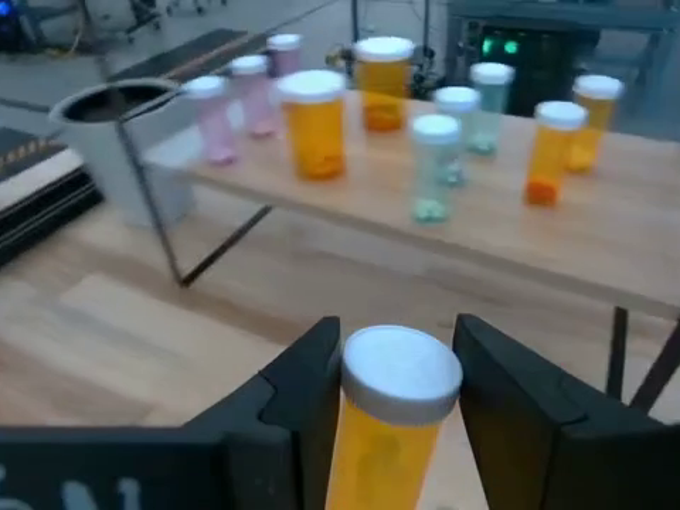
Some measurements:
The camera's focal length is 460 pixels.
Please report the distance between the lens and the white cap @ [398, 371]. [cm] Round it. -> 9 cm
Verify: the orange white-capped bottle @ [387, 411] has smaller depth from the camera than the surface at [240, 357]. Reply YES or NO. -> YES
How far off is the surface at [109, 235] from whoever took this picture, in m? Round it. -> 0.56 m
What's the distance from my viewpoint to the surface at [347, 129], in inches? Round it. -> 17 in
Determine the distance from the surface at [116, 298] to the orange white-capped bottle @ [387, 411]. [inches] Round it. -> 18 in
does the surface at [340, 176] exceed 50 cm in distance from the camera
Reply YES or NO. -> NO
